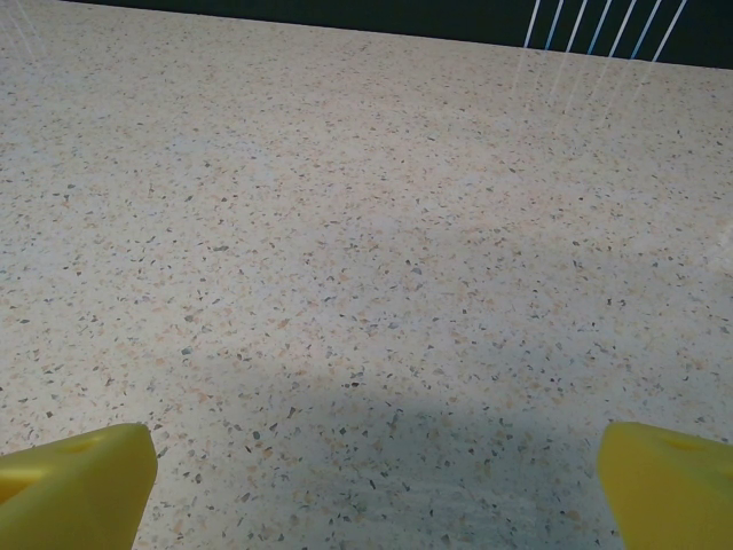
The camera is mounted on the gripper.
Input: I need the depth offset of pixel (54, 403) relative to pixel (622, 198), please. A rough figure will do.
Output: -9 cm
